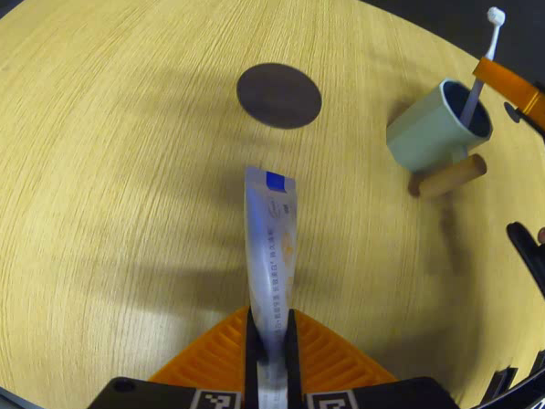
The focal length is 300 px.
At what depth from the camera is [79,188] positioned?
0.210 m

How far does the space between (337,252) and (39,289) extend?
26.4cm

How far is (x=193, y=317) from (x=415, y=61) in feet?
1.627

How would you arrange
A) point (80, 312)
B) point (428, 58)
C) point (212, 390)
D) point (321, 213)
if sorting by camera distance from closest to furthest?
point (212, 390) < point (80, 312) < point (321, 213) < point (428, 58)

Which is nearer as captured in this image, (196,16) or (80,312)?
(80,312)

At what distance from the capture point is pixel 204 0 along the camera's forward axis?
1.013ft

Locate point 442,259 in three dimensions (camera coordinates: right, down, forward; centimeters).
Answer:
(18.6, 7.1, 27.8)

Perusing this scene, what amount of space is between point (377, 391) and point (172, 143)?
248 mm

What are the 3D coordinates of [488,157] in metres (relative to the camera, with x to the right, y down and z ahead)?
(0.336, -0.076, 0.356)

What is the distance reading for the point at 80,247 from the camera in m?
0.198

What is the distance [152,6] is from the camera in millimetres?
287

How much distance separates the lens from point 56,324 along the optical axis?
0.565 feet

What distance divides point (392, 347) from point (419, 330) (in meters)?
0.038

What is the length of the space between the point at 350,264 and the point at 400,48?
395mm

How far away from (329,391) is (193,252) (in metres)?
0.167

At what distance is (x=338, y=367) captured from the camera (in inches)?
3.60

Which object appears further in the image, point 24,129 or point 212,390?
point 24,129

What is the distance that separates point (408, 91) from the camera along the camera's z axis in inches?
13.62

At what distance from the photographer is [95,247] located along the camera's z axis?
0.201 metres

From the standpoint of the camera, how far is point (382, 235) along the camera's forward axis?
0.267 meters

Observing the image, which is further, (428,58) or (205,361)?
(428,58)

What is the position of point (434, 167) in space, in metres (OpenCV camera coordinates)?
(0.171, -0.042, 0.272)

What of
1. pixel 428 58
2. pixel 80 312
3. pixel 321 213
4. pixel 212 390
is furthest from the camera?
pixel 428 58
